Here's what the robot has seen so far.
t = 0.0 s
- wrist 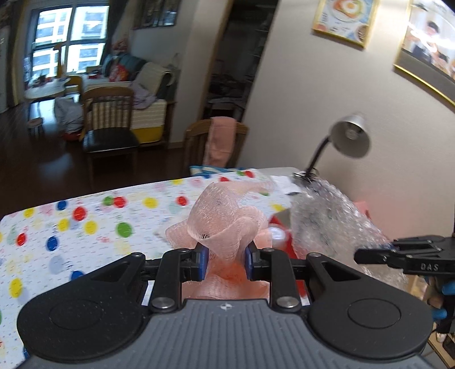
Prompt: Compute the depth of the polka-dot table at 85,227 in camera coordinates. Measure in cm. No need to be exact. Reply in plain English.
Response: Looks like 44 cm.

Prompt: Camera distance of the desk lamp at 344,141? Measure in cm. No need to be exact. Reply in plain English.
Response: Depth: 58 cm.

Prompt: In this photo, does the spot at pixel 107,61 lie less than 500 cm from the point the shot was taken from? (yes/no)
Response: yes

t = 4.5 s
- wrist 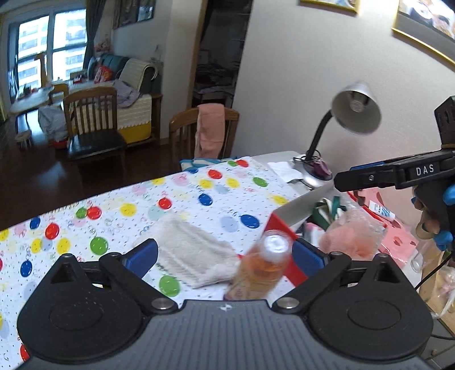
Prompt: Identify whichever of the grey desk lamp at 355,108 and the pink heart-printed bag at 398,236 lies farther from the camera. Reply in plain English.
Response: The pink heart-printed bag is farther.

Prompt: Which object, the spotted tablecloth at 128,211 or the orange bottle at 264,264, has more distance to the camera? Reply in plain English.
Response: The spotted tablecloth is the more distant one.

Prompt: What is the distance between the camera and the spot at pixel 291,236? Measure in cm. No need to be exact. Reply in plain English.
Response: Around 37 cm.

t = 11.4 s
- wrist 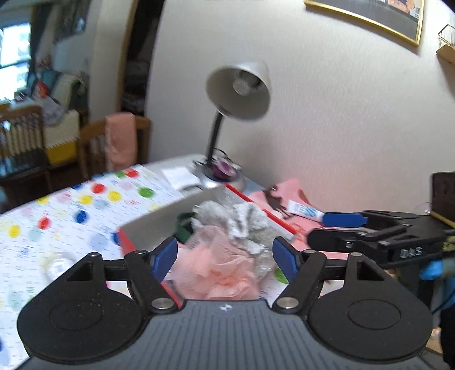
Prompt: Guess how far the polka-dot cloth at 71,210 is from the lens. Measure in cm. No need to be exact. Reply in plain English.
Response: It's roughly 42 cm from the lens.

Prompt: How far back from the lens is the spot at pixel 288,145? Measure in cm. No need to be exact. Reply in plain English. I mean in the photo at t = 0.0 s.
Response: The depth is 106 cm.

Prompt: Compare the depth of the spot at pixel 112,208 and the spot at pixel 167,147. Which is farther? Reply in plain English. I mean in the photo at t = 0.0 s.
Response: The spot at pixel 167,147 is further away.

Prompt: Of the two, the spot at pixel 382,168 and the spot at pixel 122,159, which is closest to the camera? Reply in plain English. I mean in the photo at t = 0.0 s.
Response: The nearer one is the spot at pixel 382,168.

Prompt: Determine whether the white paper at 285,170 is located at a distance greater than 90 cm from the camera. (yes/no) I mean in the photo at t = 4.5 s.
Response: no

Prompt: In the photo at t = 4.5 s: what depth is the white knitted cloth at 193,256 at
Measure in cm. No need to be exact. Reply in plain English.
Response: It's roughly 41 cm from the lens.

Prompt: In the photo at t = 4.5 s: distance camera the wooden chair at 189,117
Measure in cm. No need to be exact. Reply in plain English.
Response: It's roughly 98 cm from the lens.

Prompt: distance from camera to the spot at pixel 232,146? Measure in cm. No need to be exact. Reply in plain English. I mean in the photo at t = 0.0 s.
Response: That's 124 cm.

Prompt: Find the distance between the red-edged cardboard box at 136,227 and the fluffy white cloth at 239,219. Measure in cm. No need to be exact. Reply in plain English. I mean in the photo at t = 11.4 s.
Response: Estimated: 18 cm.

